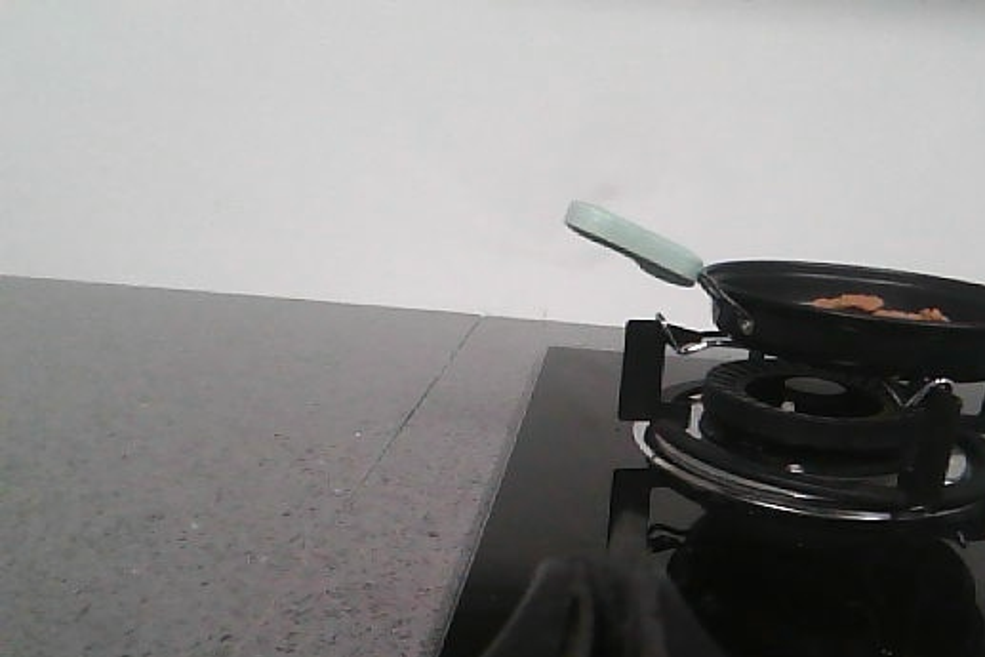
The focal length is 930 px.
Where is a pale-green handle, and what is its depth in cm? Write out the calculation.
Position in the image: (633, 244)
Edges: (566, 211), (699, 276)
Size in pixels = √((699 − 566)² + (276 − 211)²) = 148 px
Physical size ≈ 6.4 cm
Depth = focal length × physical size ÷ size in pixels = 930 × 6.4 ÷ 148 = 40.2 cm
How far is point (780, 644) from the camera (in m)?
0.305
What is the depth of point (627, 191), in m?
0.708
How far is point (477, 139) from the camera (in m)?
0.698
